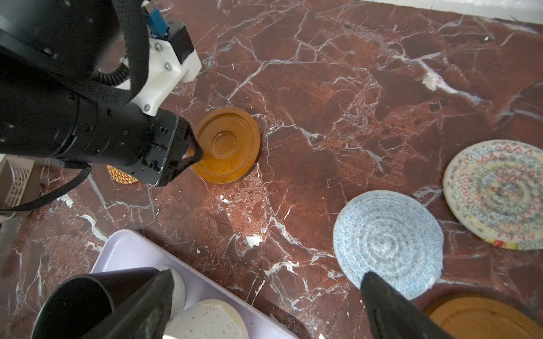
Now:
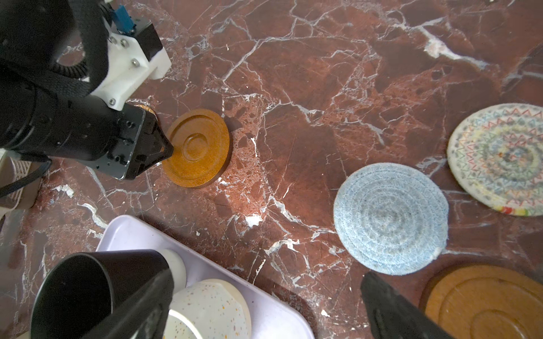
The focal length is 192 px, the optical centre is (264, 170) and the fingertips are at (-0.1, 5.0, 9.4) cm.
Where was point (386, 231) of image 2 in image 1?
[383, 258]
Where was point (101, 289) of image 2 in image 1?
[103, 310]
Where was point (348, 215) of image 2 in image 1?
[347, 241]
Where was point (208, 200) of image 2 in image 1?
[210, 218]
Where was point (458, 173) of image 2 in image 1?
[453, 205]
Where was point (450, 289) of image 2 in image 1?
[444, 320]
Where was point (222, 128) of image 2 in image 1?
[225, 146]
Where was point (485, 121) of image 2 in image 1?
[479, 156]
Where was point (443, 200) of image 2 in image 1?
[438, 230]
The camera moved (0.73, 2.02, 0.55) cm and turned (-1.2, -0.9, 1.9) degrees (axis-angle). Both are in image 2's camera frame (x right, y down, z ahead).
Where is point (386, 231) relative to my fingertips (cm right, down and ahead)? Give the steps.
In image 1: (383, 258)
Lens distortion: small, but non-square pixels can throw off triangulation
Depth ≈ 19.7 cm
Right of the camera ≈ 12.6 cm
Down from the camera ≈ 5.9 cm
Offset = (right, down, depth) − fingertips = (12.6, 5.9, 19.7) − (-0.1, 5.0, 9.4) = (12.7, 0.9, 10.3) cm
Would the fingertips close on that exact spot? no
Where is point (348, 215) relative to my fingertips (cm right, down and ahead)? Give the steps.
In image 1: (347, 241)
Lens distortion: small, but non-square pixels can throw off triangulation
Depth ≈ 20.9 cm
Right of the camera ≈ 9.2 cm
Down from the camera ≈ 4.6 cm
Offset = (right, down, depth) − fingertips = (9.2, 4.6, 20.9) − (-0.1, 5.0, 9.4) = (9.3, -0.4, 11.5) cm
Would the fingertips close on that exact spot? no
